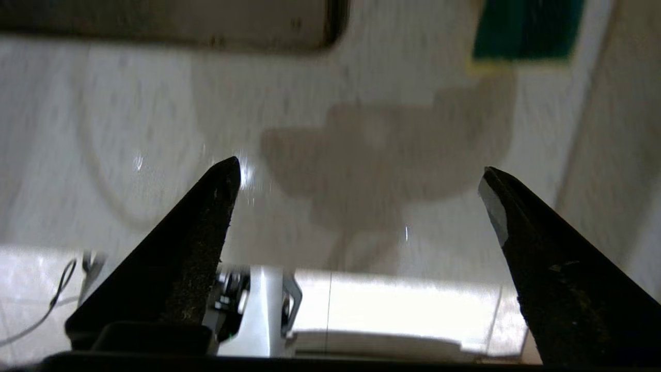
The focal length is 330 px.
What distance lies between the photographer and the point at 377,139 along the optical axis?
0.505ft

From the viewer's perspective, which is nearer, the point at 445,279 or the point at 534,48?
the point at 534,48

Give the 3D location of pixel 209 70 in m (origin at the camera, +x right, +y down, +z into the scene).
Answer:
(-0.055, -0.051, 0.146)

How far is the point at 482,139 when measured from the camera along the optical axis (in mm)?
154

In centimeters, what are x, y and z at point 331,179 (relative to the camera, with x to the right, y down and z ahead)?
(-0.1, -0.3, 15.9)

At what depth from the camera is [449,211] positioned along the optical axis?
164mm

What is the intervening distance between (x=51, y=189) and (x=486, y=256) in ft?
0.723

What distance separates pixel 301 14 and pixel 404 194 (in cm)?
9.3

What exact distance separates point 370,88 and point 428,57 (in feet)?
0.092

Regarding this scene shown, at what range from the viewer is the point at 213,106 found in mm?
150

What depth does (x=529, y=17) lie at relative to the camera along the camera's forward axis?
136 millimetres

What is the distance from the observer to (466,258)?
0.564 feet

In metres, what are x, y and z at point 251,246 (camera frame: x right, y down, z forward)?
(-0.042, 0.031, 0.170)

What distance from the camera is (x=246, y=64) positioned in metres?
0.146

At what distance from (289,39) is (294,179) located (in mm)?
63

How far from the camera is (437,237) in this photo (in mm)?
168

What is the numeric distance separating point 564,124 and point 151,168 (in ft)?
0.627

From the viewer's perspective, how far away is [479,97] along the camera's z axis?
0.486ft
